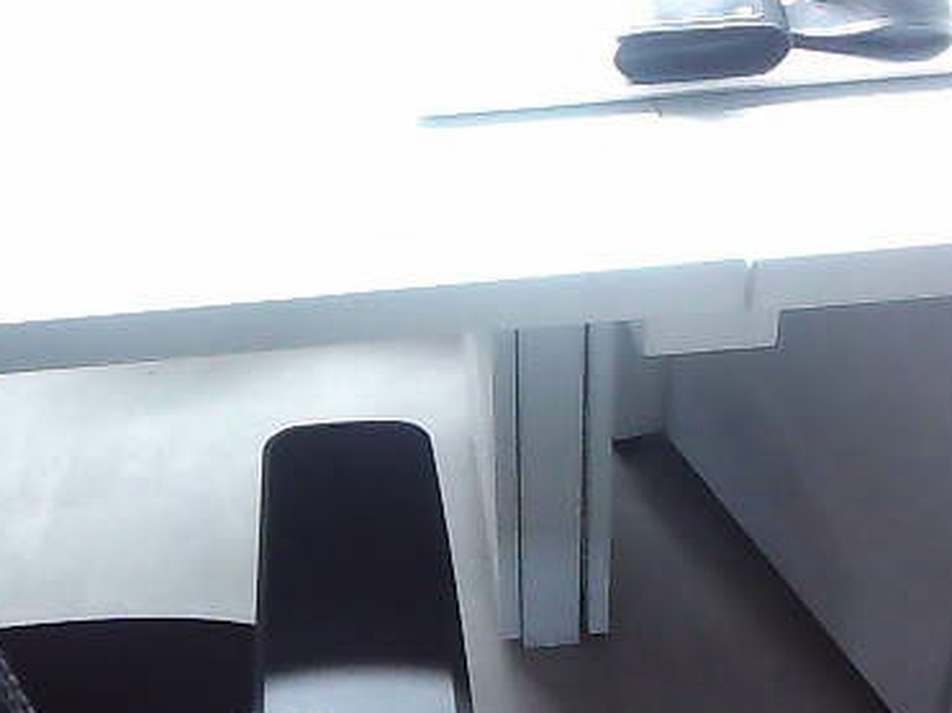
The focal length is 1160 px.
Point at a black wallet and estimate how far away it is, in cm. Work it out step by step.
Pixel: (712, 19)
Endpoints: (641, 13), (779, 1)
Size in pixels = sqrt((779 - 641)^2 + (13 - 1)^2) = 139 px
Actual size ≈ 7.7 cm
Depth = focal length * actual size / size in pixels = 1160 * 7.7 / 139 = 64.3 cm
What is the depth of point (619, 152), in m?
0.573
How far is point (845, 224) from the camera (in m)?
0.497
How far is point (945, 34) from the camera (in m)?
0.651
